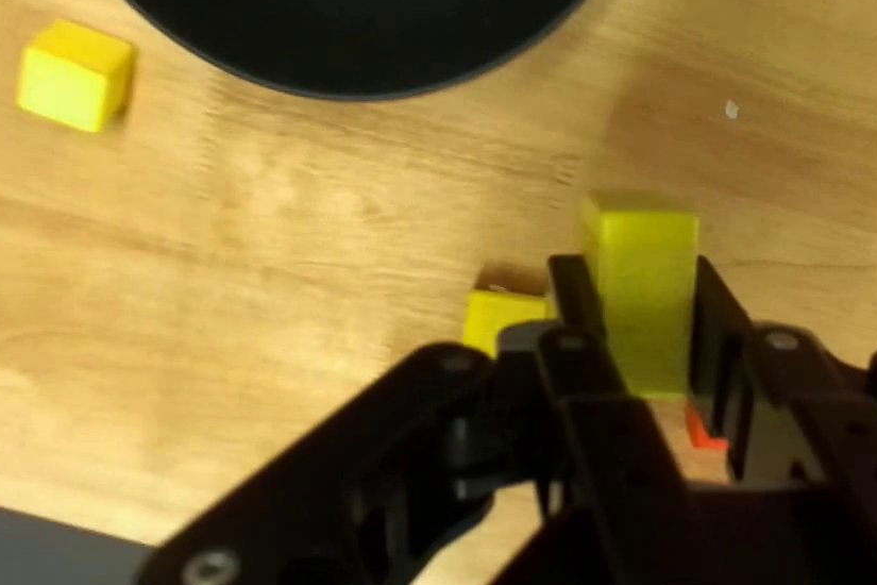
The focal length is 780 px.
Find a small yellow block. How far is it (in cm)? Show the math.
Position in the image: (74, 62)
Opposite edges: (60, 121), (90, 29)
Apparent size = √((90 - 60)² + (121 - 29)²) = 97 px
True size ≈ 3.5 cm
Distance = focal length · true size / apparent size = 780 · 3.5 / 97 = 28.1 cm
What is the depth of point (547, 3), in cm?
21.6
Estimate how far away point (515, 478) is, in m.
0.12
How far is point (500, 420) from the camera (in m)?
0.12
